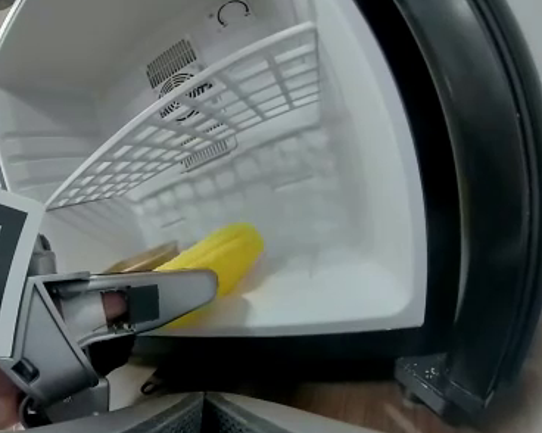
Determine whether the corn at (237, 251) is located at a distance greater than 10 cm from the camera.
yes

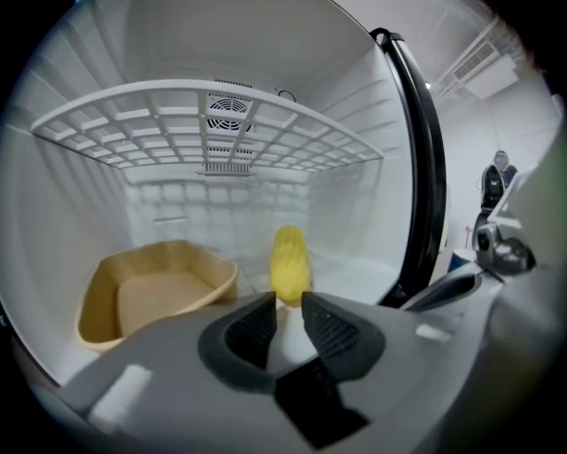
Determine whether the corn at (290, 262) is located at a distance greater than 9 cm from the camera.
yes

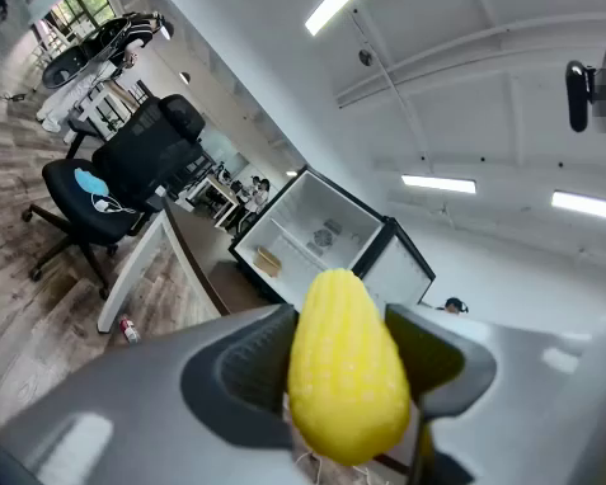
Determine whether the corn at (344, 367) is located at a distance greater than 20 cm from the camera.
no

